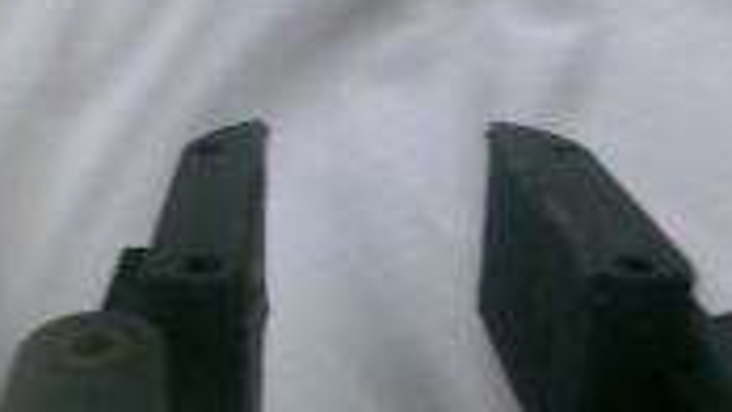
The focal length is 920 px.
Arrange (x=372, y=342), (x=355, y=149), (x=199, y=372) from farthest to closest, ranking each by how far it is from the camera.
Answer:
(x=355, y=149)
(x=372, y=342)
(x=199, y=372)

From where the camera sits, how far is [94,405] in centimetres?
6.3

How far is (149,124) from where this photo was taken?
15.7 cm

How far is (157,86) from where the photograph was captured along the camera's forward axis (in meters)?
0.16

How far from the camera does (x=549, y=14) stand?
17.1 cm

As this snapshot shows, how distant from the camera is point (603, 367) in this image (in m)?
0.08

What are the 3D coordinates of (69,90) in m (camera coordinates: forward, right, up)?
(0.159, -0.053, 0.021)

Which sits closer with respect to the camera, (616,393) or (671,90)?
(616,393)

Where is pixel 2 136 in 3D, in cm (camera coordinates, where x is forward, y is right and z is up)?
(15.5, -6.3, 1.2)

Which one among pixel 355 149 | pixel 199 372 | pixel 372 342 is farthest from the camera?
pixel 355 149

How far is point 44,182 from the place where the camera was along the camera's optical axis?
0.15 metres

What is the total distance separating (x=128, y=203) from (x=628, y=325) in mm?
95

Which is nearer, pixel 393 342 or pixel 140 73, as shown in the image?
pixel 393 342

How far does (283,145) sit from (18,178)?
1.79 inches

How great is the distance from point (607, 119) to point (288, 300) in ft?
0.22

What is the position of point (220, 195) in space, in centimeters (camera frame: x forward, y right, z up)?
(8.9, -1.4, 0.1)

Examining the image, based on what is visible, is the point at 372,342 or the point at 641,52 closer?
the point at 372,342

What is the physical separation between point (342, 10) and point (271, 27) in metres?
0.01

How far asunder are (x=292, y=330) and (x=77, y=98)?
0.194 ft

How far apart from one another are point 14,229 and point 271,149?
0.147 feet

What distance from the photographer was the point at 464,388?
127 millimetres

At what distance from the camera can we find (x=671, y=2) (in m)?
0.17

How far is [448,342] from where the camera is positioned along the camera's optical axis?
13.4 cm
